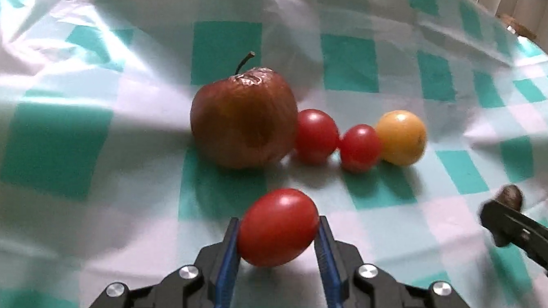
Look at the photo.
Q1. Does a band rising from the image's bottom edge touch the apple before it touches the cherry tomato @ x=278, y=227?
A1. No

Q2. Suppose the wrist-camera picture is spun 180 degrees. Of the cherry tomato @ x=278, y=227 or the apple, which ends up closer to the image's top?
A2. The cherry tomato

